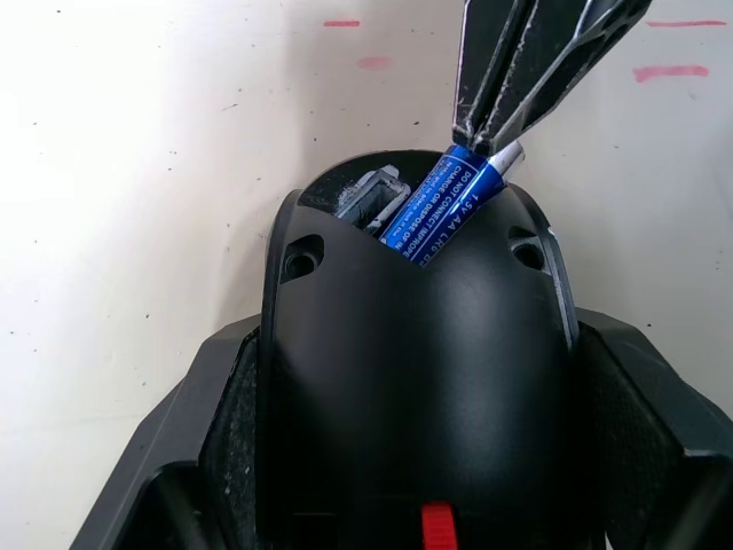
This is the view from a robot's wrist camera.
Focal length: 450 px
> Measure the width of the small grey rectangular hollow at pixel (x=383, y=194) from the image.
Roughly 0.012 metres.
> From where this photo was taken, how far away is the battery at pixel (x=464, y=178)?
The battery at pixel (x=464, y=178) sits about 0.084 metres away.
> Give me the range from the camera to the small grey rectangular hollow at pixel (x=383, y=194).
The small grey rectangular hollow at pixel (x=383, y=194) sits about 0.088 metres away.
